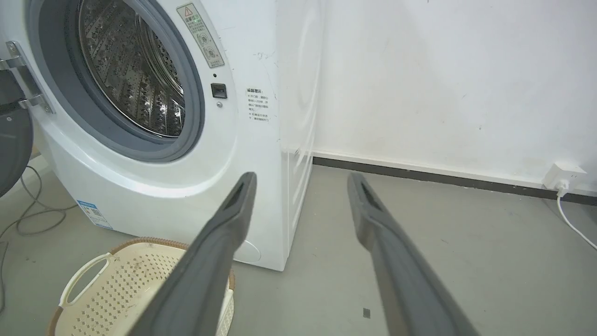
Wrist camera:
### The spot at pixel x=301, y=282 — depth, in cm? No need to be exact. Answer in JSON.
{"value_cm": 60}

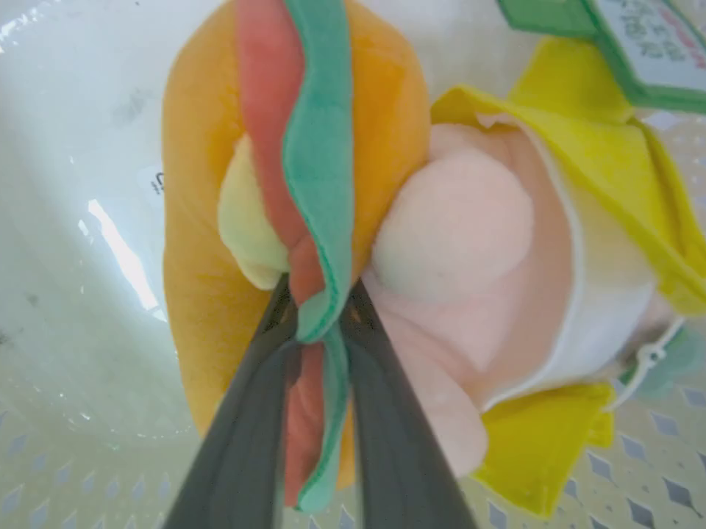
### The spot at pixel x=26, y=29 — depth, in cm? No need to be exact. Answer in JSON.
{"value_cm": 11}

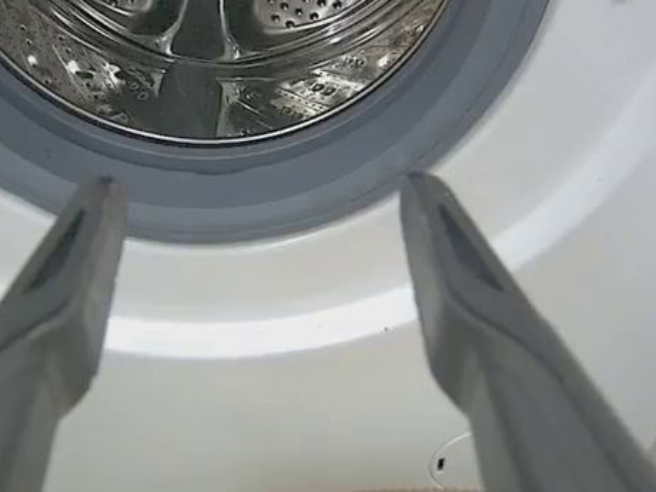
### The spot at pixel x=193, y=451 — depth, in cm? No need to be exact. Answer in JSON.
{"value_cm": 53}

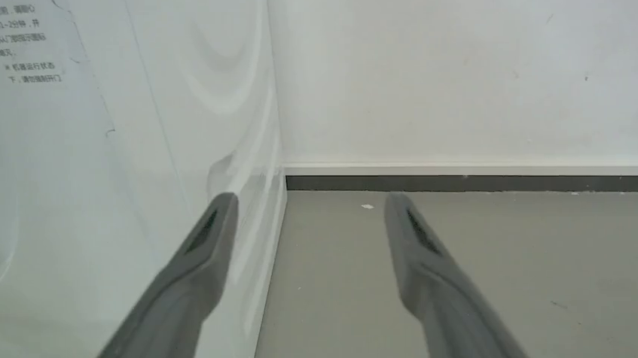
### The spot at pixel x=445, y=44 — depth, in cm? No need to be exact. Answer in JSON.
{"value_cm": 66}

